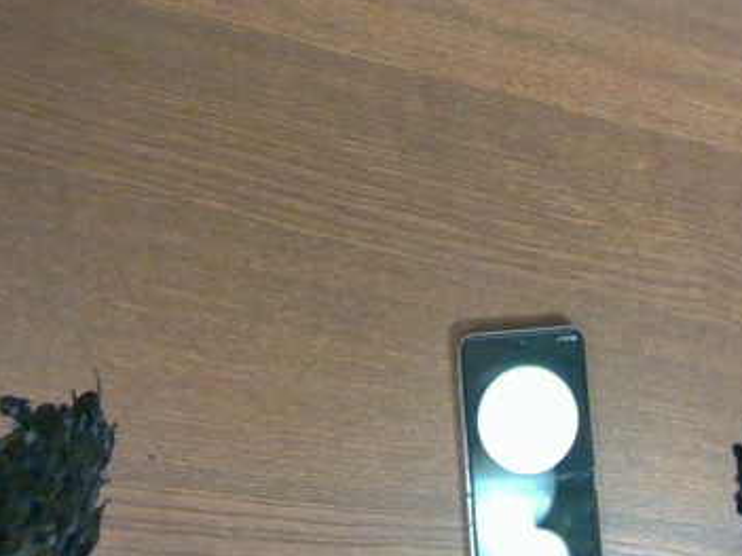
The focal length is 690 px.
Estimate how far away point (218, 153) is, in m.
0.367
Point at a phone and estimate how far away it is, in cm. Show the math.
Pixel: (535, 552)
Opposite edges: (466, 466), (592, 458)
Size in pixels = sqrt((592 - 466)**2 + (466 - 458)**2) = 126 px
Physical size ~ 7.1 cm
Distance = focal length * physical size / size in pixels = 690 * 7.1 / 126 = 38.9 cm
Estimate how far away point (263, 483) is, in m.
0.347
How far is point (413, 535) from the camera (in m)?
0.357
